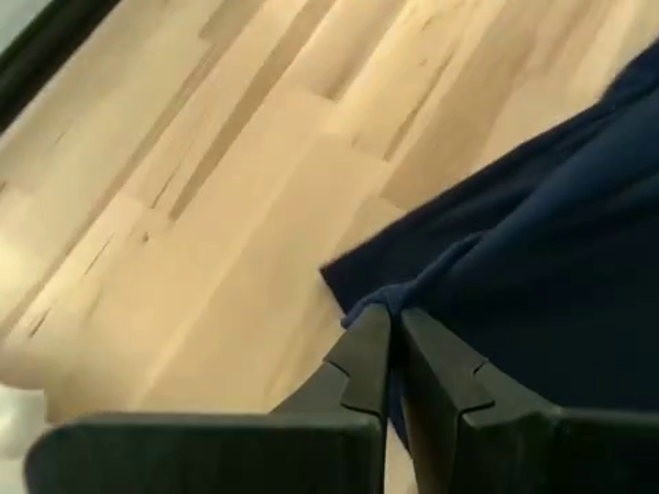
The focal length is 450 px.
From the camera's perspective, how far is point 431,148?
0.25 m

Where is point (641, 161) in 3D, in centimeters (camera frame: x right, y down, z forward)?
(15.1, -4.1, 20.5)

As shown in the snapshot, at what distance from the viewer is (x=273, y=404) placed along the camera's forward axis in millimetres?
219

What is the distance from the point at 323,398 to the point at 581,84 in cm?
27.3

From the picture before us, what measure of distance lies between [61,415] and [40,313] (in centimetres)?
5.7

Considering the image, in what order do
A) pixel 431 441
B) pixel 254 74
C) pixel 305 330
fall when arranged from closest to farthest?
pixel 431 441
pixel 305 330
pixel 254 74

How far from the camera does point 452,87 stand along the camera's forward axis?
26.6 cm

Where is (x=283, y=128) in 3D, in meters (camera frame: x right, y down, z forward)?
(-0.027, -0.071, 0.270)

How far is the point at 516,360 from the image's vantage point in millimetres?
207

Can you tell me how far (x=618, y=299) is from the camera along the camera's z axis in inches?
8.11

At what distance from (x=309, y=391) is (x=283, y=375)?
0.543 feet

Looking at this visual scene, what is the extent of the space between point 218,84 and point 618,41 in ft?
0.82

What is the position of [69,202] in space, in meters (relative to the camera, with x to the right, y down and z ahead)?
(-0.154, -0.026, 0.272)

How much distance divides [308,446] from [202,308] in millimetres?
216

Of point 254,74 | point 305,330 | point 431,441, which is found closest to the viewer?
point 431,441

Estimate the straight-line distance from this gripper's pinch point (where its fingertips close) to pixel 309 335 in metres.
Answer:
0.12

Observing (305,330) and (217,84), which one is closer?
(305,330)

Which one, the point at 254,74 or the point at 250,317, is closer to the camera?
the point at 250,317

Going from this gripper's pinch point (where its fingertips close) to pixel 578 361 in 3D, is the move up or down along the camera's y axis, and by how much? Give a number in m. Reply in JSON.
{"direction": "down", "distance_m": 0.034}

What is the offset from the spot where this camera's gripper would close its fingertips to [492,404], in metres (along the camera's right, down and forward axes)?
(0.006, 0.002, -0.049)

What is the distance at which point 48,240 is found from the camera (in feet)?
0.87

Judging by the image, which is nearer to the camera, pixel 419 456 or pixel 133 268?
pixel 419 456

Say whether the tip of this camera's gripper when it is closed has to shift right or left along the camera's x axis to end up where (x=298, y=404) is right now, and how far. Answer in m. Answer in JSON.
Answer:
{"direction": "left", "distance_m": 0.021}

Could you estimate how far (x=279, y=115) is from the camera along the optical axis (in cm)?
27.4

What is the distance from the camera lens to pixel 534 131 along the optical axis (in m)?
0.25

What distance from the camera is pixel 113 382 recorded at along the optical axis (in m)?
0.23

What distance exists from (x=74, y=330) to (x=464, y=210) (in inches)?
8.61
